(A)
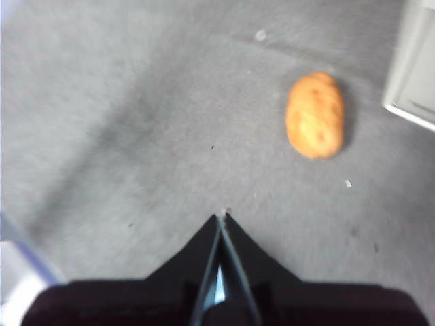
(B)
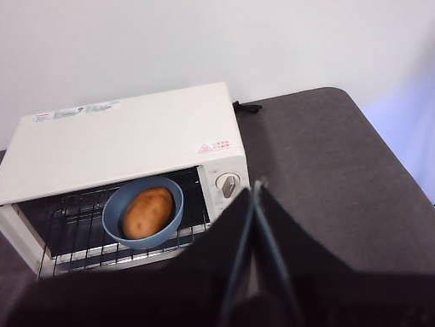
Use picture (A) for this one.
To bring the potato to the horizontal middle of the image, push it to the left.
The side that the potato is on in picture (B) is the left.
